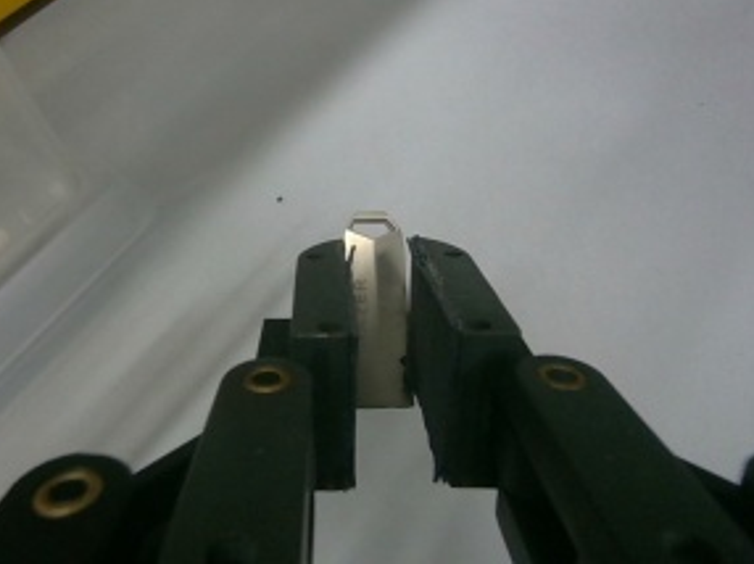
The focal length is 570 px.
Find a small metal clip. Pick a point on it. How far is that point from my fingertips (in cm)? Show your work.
Where the fingertips would meet: at (384, 280), depth ≈ 11.2 cm
Small metal clip: at (380, 314), depth ≈ 9.2 cm
Forward = object depth - fingertip depth = 9.2 - 11.2 = -2.0 cm
Right of the fingertips ≈ -0.2 cm
Down from the fingertips ≈ 0.4 cm
Straight-line distance = sqrt(forward^2 + right^2 + down^2) = sqrt((-2.0)^2 + (-0.2)^2 + 0.4^2) = 2.0 cm
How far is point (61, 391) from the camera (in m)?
0.134
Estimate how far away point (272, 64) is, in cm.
17.8
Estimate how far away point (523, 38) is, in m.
0.185
